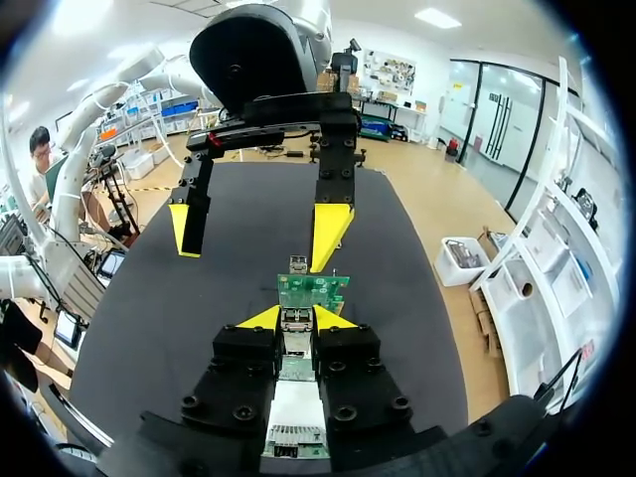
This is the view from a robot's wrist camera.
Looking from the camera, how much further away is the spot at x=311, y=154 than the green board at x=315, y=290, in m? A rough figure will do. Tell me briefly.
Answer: Just about 2.4 meters.
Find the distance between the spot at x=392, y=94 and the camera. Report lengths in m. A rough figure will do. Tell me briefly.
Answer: 3.2 meters, roughly.
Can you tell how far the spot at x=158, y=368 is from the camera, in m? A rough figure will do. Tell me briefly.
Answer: 0.2 meters or so.
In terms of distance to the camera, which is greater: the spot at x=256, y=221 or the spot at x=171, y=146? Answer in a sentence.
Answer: That would be the spot at x=171, y=146.
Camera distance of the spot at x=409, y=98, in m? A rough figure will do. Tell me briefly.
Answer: About 3.2 meters.
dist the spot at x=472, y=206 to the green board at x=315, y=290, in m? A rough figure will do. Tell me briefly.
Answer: Around 2.8 meters.
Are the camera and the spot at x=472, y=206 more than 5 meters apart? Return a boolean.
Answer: False
